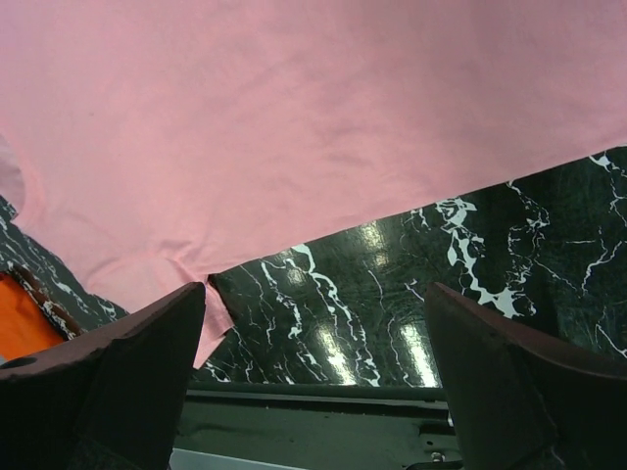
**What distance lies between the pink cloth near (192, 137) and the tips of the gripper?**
It's 8.8 inches.

